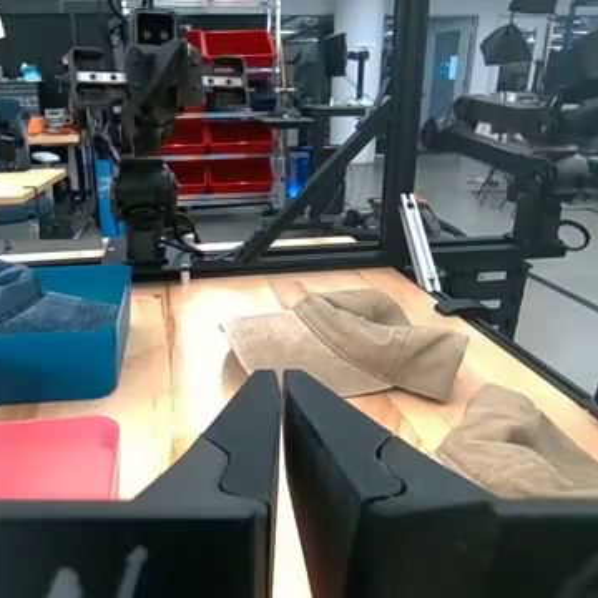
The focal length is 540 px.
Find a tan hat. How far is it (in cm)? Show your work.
Location: (348, 339)
Endpoints: (227, 336), (465, 348)
Size in pixels = sqrt((465 - 227)^2 + (348 - 336)^2) = 238 px
True size ≈ 20.7 cm
Distance = focal length * true size / size in pixels = 540 * 20.7 / 238 = 47.0 cm
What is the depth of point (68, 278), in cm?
62.9
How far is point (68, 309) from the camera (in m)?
0.526
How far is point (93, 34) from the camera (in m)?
3.537
